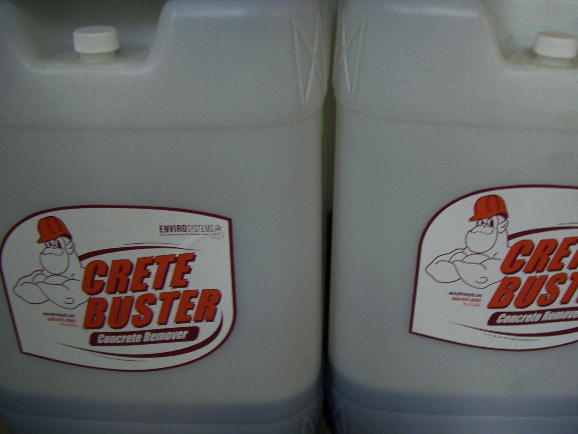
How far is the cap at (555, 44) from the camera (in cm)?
55.5
